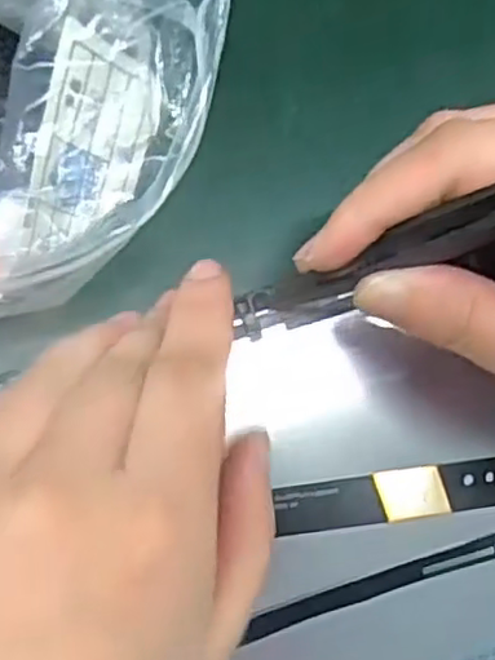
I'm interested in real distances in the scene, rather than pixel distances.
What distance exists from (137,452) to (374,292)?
7.1 cm

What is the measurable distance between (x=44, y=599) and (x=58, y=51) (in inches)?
5.79

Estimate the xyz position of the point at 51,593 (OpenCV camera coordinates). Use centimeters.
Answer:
(-3.7, 4.9, 13.7)

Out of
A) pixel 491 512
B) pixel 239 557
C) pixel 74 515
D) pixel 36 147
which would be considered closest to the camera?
pixel 74 515

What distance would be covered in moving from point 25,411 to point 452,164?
0.105 meters

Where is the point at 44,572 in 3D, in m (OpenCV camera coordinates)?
(-0.038, 0.045, 0.138)

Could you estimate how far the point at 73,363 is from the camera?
17.8cm

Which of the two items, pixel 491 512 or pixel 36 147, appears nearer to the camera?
pixel 36 147

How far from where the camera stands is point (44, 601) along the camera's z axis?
13.7 cm

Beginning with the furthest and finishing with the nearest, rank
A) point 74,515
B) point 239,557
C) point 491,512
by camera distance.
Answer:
point 491,512 > point 239,557 > point 74,515

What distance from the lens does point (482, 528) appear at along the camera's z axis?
9.05 inches

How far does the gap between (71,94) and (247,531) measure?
0.129 metres

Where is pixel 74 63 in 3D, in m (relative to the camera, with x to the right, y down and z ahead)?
(-0.047, -0.070, 0.220)

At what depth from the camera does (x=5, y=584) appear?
138 mm

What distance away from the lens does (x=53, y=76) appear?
217mm

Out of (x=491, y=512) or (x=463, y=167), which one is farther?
(x=491, y=512)

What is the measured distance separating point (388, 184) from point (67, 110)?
3.65 inches

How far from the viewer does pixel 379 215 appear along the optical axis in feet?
0.613

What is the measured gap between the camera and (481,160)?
176 millimetres

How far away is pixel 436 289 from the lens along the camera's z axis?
0.189 m

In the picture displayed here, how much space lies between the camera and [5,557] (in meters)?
0.139

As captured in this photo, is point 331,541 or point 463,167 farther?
point 331,541
